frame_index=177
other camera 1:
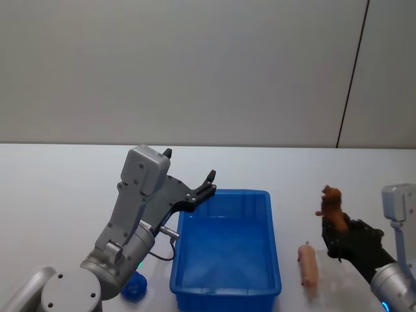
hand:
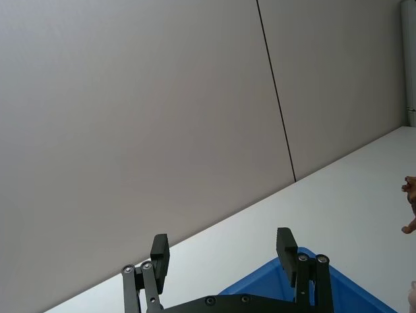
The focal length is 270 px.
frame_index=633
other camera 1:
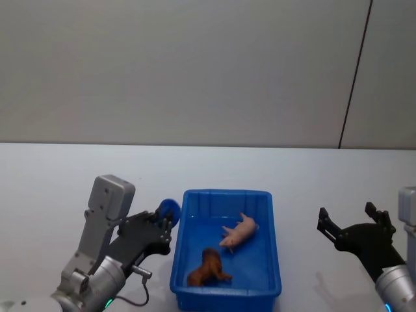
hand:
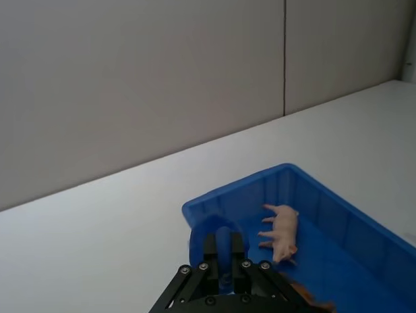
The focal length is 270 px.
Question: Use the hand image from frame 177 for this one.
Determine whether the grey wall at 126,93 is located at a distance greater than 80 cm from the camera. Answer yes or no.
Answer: No.

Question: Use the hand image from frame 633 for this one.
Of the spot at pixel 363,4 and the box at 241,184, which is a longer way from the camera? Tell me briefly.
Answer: the spot at pixel 363,4

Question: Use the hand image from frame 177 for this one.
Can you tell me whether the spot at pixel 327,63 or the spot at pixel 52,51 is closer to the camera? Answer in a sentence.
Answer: The spot at pixel 52,51 is nearer the lens.

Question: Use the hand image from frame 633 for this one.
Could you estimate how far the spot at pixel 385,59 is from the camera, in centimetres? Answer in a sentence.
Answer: The spot at pixel 385,59 sits about 76.0 cm away.

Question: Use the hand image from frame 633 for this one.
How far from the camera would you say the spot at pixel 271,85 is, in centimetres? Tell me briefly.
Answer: 63.6 cm, roughly.

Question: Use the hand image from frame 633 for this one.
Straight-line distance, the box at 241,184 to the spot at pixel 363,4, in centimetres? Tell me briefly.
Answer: Roughly 60.4 cm in a straight line.

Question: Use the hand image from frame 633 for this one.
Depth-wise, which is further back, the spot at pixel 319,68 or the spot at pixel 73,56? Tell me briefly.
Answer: The spot at pixel 319,68.

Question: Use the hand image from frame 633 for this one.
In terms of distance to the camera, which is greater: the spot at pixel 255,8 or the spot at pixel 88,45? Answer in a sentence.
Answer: The spot at pixel 255,8 is the farther one.

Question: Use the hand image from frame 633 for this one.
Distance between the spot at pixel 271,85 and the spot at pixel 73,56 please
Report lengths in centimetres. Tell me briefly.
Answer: Just about 42.8 cm.

